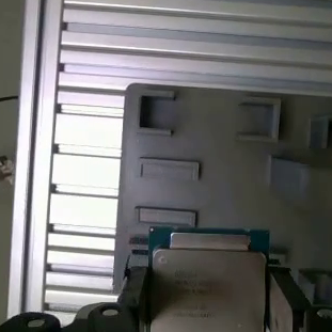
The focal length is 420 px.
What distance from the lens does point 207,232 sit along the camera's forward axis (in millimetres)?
163

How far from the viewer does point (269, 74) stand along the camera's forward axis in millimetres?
403

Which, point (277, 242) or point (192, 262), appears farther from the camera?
point (277, 242)

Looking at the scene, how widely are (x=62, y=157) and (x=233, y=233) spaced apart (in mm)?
286

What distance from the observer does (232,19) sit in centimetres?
40.1

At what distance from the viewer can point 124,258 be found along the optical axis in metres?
0.42

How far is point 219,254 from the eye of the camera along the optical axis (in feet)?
0.52

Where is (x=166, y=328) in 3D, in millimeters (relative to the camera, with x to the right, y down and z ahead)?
(0, 61, 160)

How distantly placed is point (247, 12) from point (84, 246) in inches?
10.95

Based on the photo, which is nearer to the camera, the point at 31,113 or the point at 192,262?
the point at 192,262

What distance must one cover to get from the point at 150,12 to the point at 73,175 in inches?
6.93

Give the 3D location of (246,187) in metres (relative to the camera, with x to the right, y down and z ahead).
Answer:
(0.077, 0.020, 0.405)

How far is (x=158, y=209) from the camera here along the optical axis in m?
0.40

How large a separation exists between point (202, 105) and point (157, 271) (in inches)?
10.39

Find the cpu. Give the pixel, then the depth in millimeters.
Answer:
(205, 303), 158 millimeters

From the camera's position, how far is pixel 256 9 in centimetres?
39.9

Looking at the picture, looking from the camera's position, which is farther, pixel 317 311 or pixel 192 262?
pixel 192 262

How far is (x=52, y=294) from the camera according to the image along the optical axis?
42.8cm
